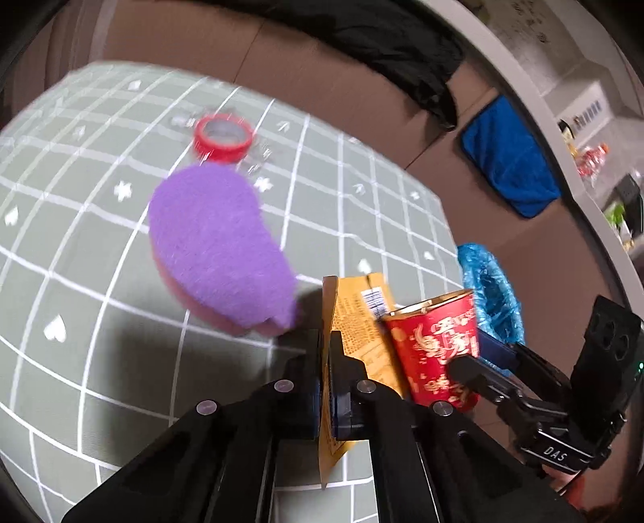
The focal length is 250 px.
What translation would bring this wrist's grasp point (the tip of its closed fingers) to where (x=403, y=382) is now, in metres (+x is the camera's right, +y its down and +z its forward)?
(0.056, 0.042, 0.022)

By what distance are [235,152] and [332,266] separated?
0.384 ft

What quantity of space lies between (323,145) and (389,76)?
27.7cm

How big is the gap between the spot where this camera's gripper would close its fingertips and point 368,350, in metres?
0.035

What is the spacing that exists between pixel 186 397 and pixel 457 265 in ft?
1.044

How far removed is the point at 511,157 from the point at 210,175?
0.588m

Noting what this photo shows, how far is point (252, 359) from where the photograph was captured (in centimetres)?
12.2

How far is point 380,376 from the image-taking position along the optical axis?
0.142m

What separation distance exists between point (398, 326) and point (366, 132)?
45.1cm

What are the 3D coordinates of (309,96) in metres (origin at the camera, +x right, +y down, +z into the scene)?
(-0.028, -0.354, 0.410)

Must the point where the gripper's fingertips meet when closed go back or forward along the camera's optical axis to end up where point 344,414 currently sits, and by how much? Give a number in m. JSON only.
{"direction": "back", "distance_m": 0.063}

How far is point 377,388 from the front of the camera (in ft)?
0.249

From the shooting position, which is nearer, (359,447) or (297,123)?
(359,447)

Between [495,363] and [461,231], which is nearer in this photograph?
[495,363]

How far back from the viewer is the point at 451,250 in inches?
11.69

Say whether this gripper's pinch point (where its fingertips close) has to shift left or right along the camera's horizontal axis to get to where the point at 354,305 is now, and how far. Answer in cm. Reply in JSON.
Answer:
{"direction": "right", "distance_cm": 2.0}

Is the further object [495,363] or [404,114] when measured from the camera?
[404,114]

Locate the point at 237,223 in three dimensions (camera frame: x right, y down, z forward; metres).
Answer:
(-0.044, -0.025, 0.121)

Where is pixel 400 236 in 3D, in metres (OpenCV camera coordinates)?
(0.080, -0.037, 0.246)

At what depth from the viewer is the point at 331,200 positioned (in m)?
0.212

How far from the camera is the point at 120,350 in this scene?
85 millimetres

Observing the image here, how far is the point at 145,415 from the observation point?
7.8 cm

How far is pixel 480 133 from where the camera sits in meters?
0.376

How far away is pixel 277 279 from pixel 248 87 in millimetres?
504

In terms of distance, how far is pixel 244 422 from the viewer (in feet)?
0.191

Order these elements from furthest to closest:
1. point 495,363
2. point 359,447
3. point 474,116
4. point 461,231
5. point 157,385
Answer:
point 461,231
point 474,116
point 495,363
point 359,447
point 157,385

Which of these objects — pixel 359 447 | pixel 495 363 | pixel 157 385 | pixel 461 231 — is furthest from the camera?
pixel 461 231
